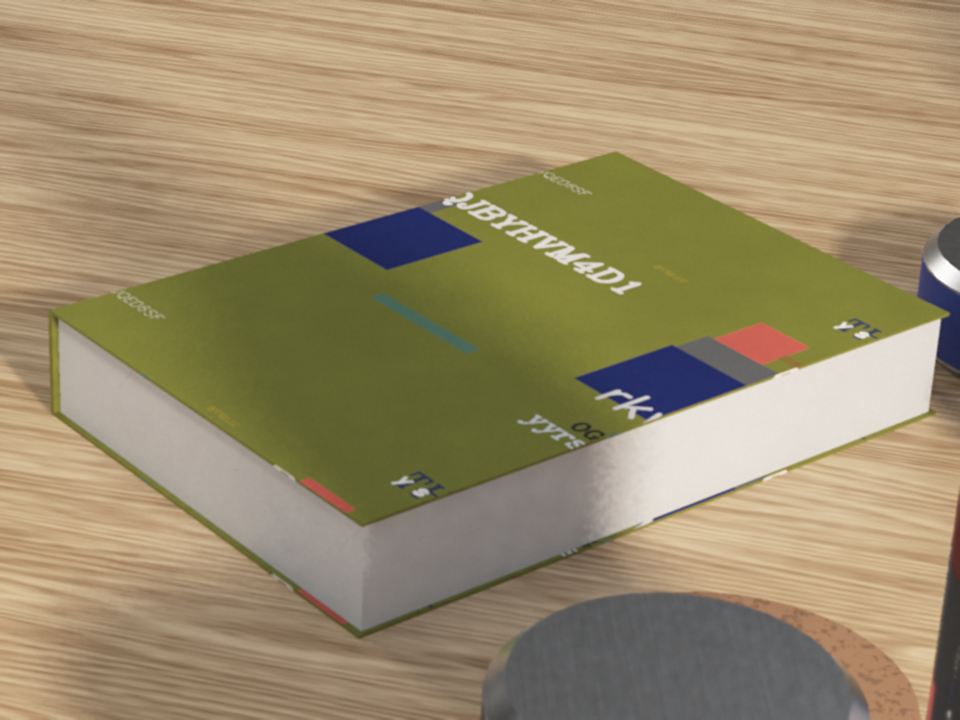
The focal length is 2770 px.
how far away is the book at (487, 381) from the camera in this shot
799 mm
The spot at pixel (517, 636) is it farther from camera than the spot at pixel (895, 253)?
No
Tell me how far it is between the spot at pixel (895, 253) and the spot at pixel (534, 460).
266 mm
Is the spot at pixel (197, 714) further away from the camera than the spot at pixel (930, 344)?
No
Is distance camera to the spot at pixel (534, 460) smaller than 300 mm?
No
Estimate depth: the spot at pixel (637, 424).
780 mm
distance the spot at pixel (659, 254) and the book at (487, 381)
109 mm
